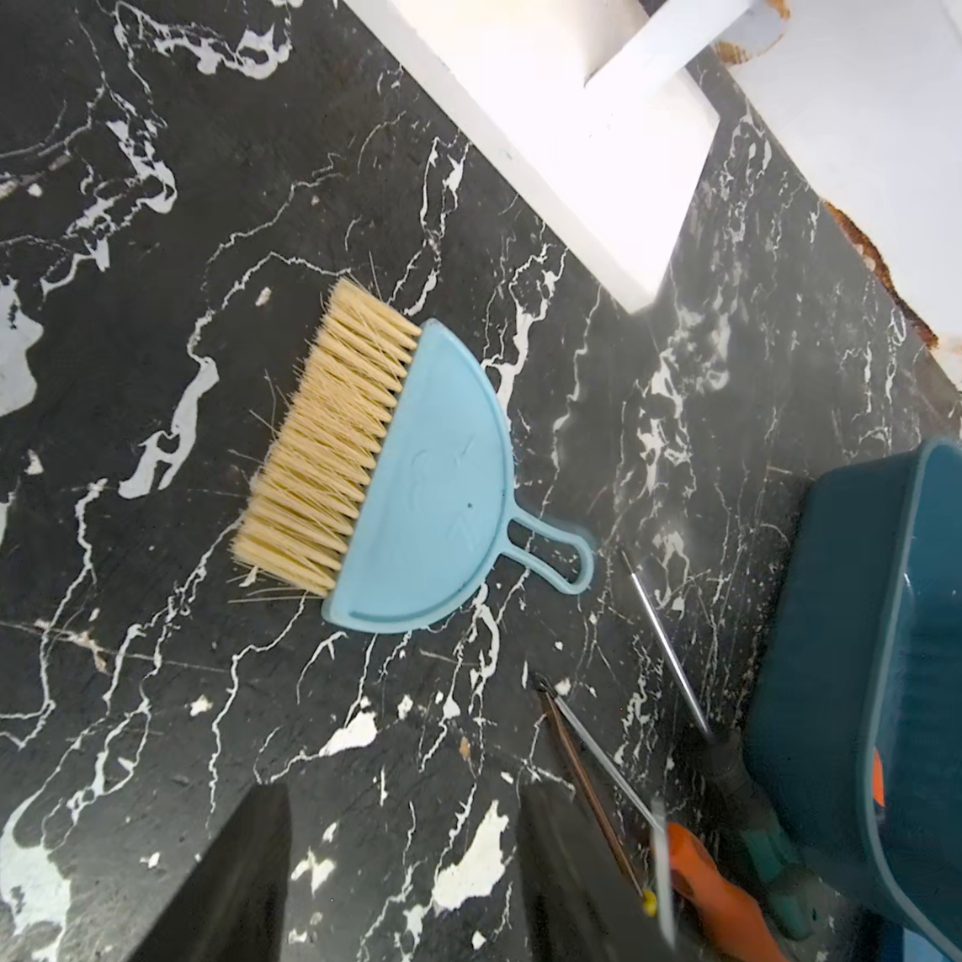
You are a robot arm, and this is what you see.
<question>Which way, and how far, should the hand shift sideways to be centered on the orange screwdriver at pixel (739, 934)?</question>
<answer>The off-center distance of the orange screwdriver at pixel (739, 934) from the gripper centerline is 150mm to the right.</answer>
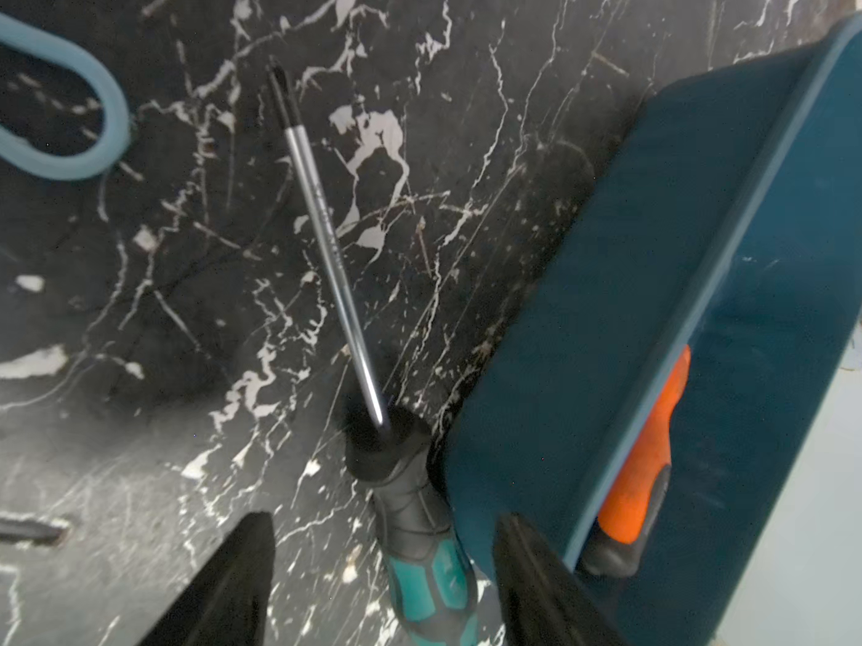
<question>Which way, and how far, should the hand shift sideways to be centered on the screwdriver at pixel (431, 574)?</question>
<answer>The off-center distance of the screwdriver at pixel (431, 574) from the gripper centerline is 14mm to the right.</answer>
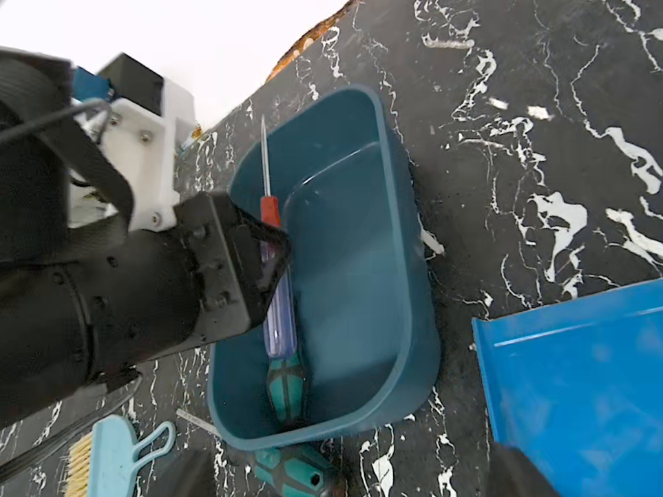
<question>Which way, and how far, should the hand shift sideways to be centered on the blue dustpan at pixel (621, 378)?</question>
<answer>The off-center distance of the blue dustpan at pixel (621, 378) from the gripper centerline is 137mm to the right.</answer>
